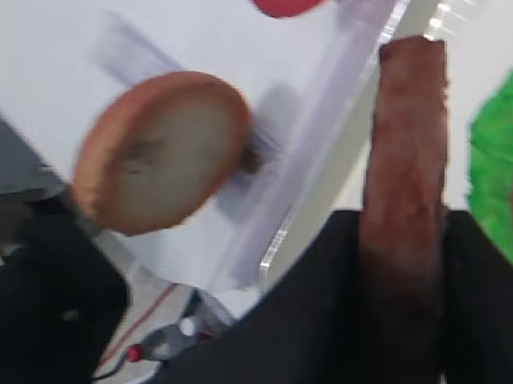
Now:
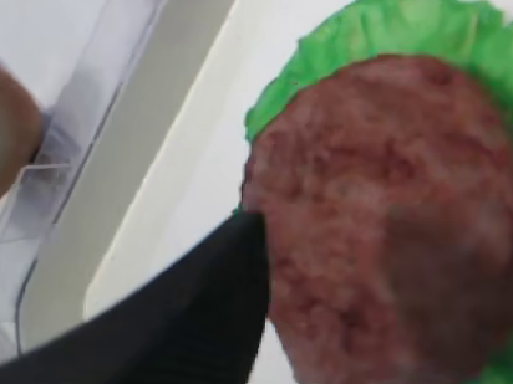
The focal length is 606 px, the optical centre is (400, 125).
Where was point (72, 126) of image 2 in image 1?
[277, 133]
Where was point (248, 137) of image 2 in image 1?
[470, 142]
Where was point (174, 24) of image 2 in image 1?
hidden
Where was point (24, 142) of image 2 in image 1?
[238, 144]
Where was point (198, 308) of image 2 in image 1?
on the gripper
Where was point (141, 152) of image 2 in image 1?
[349, 152]
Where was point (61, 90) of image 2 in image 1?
[260, 102]
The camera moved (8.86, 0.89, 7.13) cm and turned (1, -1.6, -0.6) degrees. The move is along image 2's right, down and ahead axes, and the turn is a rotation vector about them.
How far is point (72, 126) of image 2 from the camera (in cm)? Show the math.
Same point in image 1: (277, 133)
Lens distortion: small
With the camera's turn undone = (277, 133) rotated by (-1, 1.6, 0.6) degrees = (294, 142)
Shift in x = 294 - 72 = 222 px
Pixels from centre = 294 - 400 = -106 px
Depth = (focal length × move right - pixels from centre × move ahead) / shift = (606 × 8.86 - (-106) × 7.13) / 222 = (5369.16 - (-755.78)) / 222 = 6124.94 / 222 = 27.6 cm
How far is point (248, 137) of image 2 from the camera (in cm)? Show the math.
Same point in image 1: (470, 142)
Lens distortion: small
With the camera's turn undone = (470, 142) rotated by (-1, 1.6, 0.6) degrees = (487, 153)
Shift in x = 487 - 248 = 239 px
Pixels from centre = 487 - 400 = 87 px
Depth = (focal length × move right - pixels from centre × move ahead) / shift = (606 × 8.86 - 87 × 7.13) / 239 = (5369.16 - 620.31) / 239 = 4748.85 / 239 = 19.9 cm
